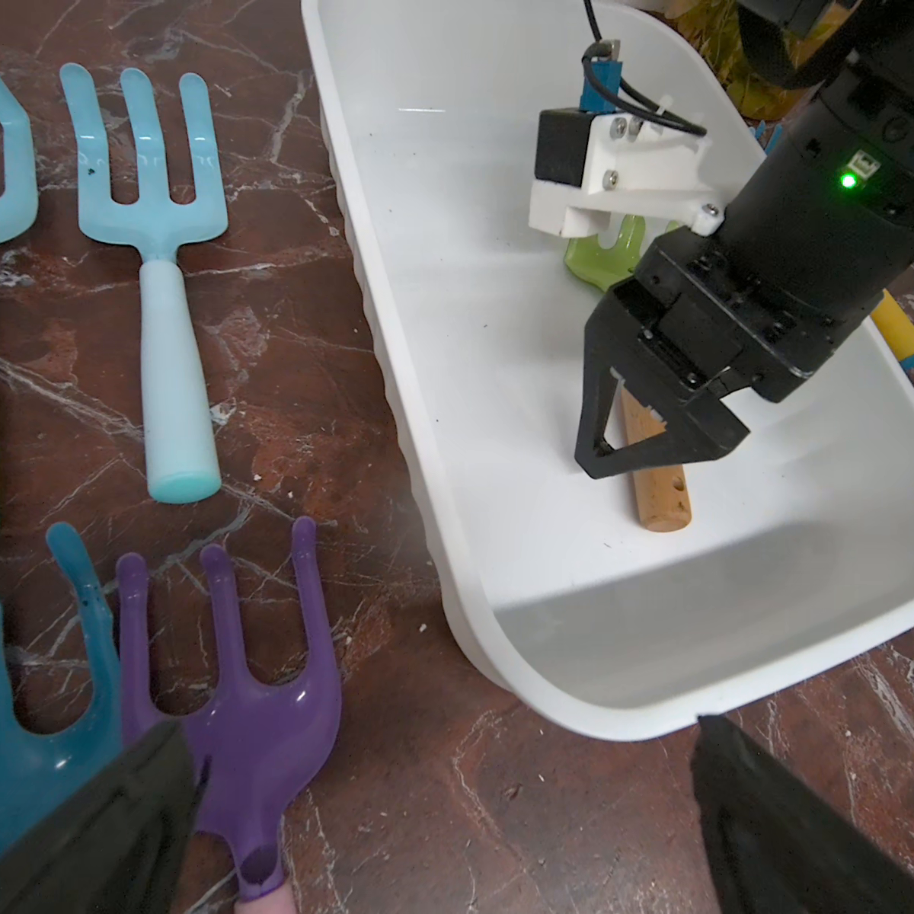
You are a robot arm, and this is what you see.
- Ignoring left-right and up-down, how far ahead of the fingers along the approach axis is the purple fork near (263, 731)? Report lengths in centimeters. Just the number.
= 5.6
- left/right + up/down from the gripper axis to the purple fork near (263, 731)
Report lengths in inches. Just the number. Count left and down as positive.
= [+2.4, +2.9]
